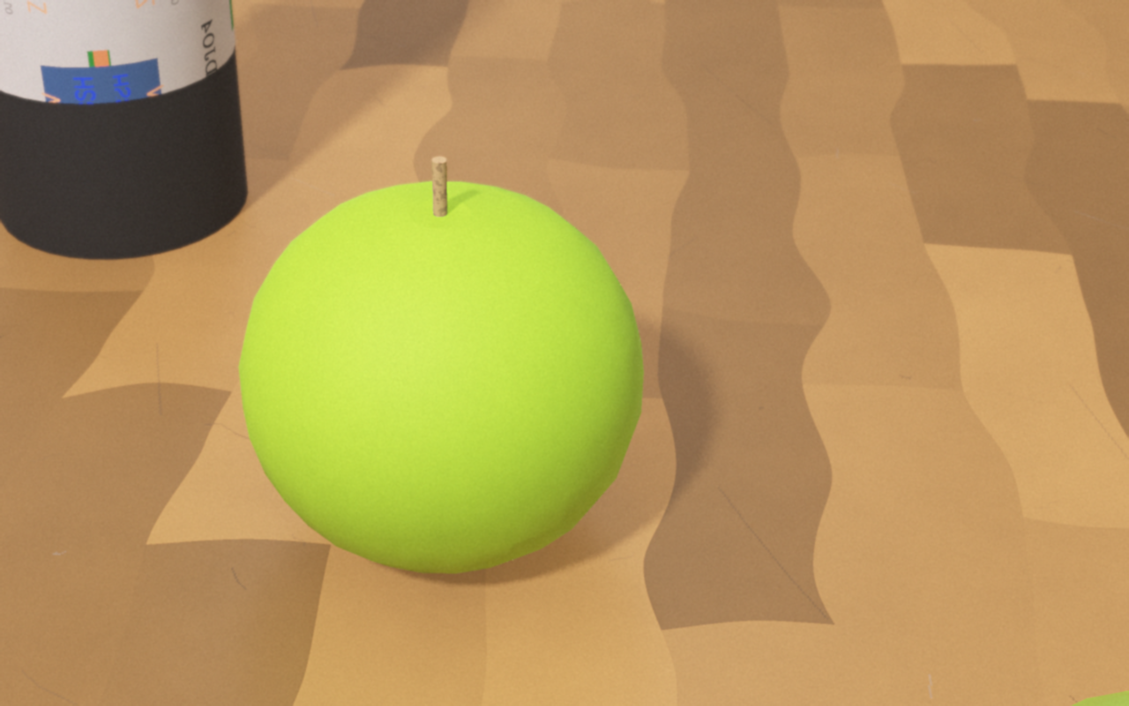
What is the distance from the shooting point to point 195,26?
0.393 m

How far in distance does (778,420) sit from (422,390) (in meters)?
0.106

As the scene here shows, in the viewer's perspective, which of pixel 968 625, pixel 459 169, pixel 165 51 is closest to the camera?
pixel 968 625

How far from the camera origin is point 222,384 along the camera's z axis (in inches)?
14.59

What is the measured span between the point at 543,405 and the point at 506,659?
0.157 feet

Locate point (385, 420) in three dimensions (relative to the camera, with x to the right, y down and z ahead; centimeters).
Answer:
(-2.9, 1.1, 28.3)

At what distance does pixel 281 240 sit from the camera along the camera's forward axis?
420mm

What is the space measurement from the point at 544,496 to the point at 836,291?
0.136m

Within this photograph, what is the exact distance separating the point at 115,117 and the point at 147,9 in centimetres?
2.6

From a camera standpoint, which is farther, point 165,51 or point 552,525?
point 165,51

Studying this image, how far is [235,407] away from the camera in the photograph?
1.194ft

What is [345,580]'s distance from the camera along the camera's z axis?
320mm

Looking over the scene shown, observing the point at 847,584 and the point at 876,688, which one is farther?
the point at 847,584

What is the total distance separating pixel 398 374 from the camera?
0.924 feet

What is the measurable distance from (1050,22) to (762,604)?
0.946ft

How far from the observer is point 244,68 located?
49.9 centimetres

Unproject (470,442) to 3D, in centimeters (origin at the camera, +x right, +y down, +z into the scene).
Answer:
(-1.5, 1.4, 28.4)

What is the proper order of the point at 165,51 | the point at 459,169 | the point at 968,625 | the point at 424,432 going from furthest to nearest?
the point at 459,169
the point at 165,51
the point at 968,625
the point at 424,432

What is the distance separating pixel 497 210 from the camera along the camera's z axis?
11.90 inches

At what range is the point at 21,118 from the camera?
0.394 m

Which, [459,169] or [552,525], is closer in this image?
[552,525]

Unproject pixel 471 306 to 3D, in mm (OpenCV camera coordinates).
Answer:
(-15, -7, 285)

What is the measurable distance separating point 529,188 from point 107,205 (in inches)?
4.10
